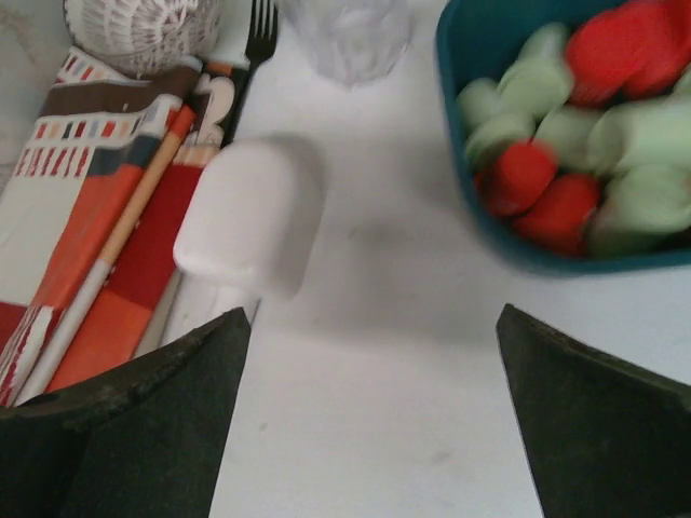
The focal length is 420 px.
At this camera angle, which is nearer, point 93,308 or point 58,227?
point 93,308

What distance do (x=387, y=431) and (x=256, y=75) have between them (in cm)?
25.4

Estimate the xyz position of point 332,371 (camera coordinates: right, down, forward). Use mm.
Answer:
(-8, 62, 236)

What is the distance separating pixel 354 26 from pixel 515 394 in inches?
8.04

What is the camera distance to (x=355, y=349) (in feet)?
0.774

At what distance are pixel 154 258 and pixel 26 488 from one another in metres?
0.219

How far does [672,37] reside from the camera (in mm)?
218

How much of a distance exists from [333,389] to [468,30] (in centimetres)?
20.7

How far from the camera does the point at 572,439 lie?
9.2 centimetres

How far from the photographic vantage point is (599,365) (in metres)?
0.083

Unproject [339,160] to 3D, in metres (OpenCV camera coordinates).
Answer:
(-0.004, -0.064, 0.270)

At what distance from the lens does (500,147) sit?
0.216 metres

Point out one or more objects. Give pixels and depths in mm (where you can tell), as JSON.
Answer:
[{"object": "striped cloth", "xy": [97, 216], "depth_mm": 259}, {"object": "white spatula", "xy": [248, 216], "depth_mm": 227}, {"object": "clear glass", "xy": [346, 32]}]

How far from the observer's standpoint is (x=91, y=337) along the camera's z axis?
0.248m

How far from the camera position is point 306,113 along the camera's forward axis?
0.286m

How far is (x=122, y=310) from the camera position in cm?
24.8

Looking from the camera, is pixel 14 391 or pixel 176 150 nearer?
pixel 14 391

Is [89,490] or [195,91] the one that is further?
[195,91]
